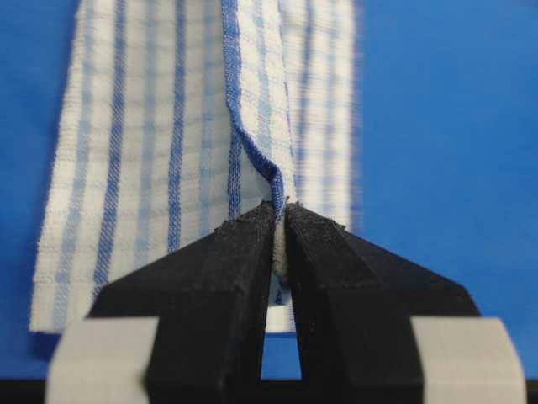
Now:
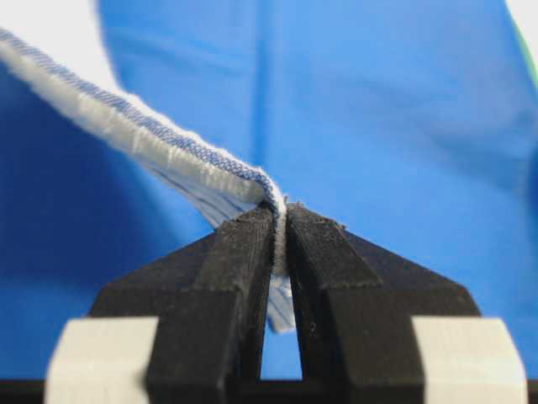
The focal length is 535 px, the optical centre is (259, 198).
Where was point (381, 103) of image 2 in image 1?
out of view
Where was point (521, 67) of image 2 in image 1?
out of view
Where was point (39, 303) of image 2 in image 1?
[26, 139]
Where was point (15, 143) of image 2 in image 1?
out of view
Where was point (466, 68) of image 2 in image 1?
out of view
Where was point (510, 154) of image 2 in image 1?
out of view
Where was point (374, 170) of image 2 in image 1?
out of view
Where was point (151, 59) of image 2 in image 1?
out of view
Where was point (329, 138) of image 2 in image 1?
out of view
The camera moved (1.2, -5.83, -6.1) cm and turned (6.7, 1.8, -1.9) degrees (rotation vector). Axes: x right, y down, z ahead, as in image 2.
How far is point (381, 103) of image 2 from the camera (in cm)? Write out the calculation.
Match in image 1: out of view, so can't triangulate
Depth by eye ≈ 41.2 cm
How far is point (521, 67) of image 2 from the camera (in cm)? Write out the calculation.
Match in image 1: out of view, so can't triangulate
Depth by eye ≈ 47.6 cm
